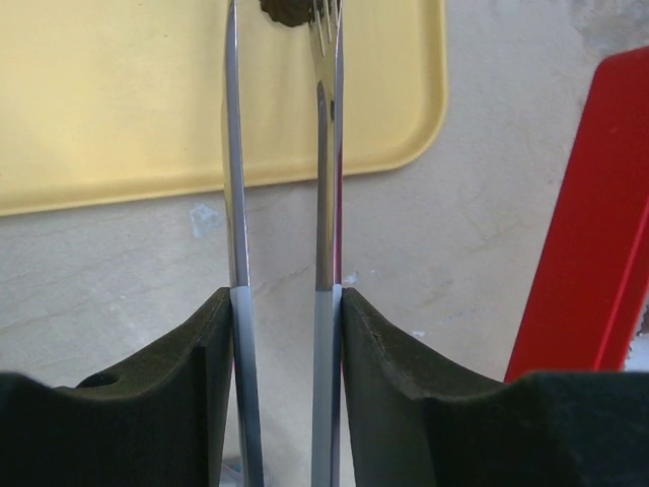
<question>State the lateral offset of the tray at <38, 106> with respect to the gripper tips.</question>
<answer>left: 11.4 cm</answer>
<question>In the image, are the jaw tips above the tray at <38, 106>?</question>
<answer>no</answer>
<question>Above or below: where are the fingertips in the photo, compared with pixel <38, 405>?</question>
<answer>above</answer>
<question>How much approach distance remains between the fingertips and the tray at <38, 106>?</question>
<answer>9.3 cm</answer>
